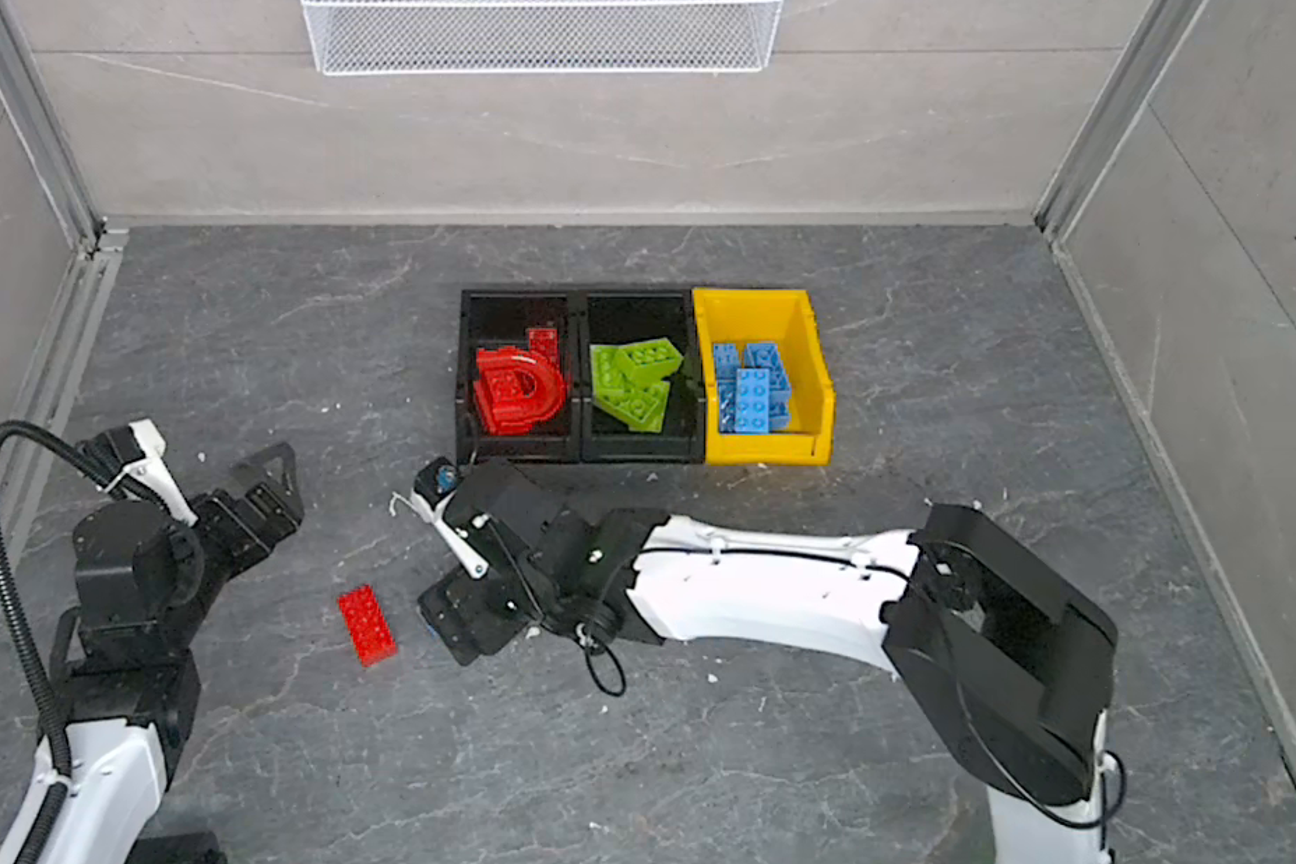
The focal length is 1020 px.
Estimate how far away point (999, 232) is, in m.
1.237
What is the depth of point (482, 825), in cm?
80.7
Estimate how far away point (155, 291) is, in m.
1.167
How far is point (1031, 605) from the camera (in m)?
0.509
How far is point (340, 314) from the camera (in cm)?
114.2
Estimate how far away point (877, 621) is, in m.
0.508
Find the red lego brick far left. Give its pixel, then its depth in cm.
(369, 628), 89.4 cm
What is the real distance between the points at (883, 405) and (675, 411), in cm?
21.9
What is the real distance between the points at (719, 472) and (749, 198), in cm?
39.3
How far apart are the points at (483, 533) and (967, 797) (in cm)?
47.9
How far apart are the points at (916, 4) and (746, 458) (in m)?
0.498
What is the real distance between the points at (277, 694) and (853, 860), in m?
0.487
